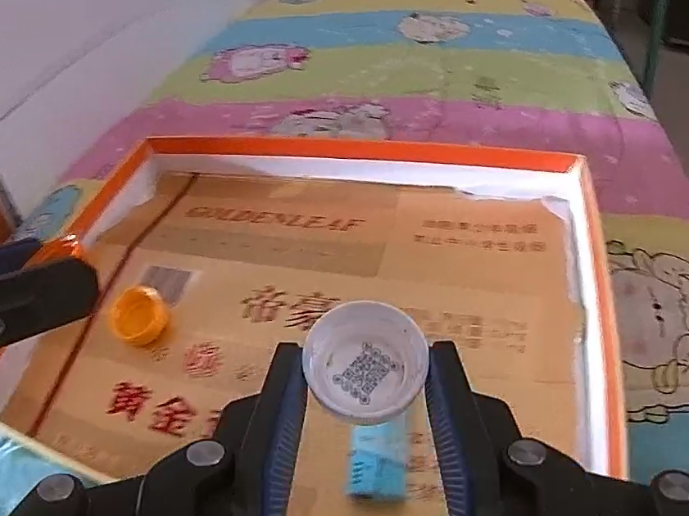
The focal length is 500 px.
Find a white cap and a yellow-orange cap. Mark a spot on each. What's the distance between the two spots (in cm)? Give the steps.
White cap: at (366, 355), depth ≈ 11.8 cm
Yellow-orange cap: at (138, 314), depth ≈ 24.0 cm
Gap across the image ≈ 12.0 cm
Depth gap = 24.0 - 11.8 = 12.2 cm
Straight-line distance = sqrt(gap across the image^2 + depth gap^2) = sqrt(12.0^2 + 12.2^2) = 17.1 cm
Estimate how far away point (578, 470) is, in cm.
7.2
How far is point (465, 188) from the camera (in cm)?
30.7
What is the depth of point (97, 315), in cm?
24.9
